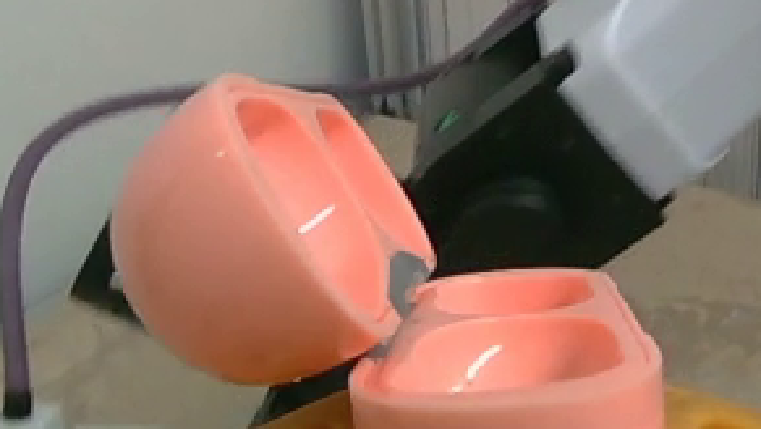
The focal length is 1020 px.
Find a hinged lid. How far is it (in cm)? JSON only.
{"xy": [247, 223], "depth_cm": 6.3}
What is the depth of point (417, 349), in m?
0.067
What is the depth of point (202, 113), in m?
0.067
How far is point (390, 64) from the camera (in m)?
1.022
